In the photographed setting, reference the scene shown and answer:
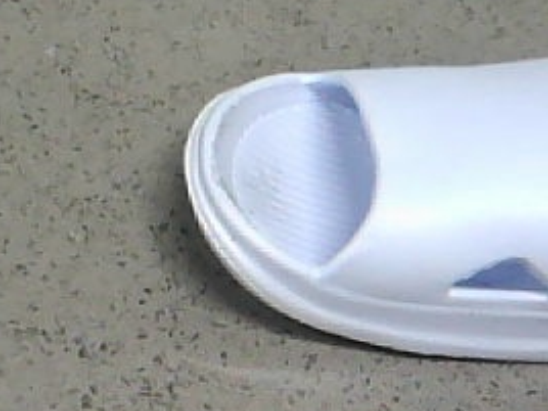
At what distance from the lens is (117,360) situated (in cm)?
26.2

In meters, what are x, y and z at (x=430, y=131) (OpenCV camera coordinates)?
(0.045, -0.021, 0.286)

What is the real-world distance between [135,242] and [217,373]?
46 millimetres

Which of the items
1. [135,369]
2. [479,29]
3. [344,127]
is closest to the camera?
[135,369]

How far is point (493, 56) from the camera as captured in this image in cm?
39.9

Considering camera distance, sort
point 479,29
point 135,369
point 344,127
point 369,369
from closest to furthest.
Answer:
point 135,369 → point 369,369 → point 344,127 → point 479,29

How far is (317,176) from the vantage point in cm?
29.7

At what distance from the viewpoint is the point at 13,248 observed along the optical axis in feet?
0.899

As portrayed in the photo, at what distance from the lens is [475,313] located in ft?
0.911

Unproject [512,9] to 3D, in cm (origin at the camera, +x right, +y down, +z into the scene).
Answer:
(10.0, -8.2, 42.4)

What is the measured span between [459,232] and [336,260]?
0.033m

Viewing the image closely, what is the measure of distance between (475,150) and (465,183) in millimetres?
13

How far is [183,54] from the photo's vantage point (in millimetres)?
344

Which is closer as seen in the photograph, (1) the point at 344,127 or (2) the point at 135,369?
(2) the point at 135,369

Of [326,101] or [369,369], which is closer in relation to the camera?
[369,369]

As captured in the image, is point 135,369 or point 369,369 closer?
point 135,369

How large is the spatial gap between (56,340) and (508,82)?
6.07 inches

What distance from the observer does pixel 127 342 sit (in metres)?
0.267

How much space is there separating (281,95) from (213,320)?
75 millimetres

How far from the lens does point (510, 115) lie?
0.294 meters

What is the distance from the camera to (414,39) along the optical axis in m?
0.389

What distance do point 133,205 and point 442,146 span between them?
0.299 ft

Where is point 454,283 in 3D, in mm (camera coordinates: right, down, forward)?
(49, 21, 269)
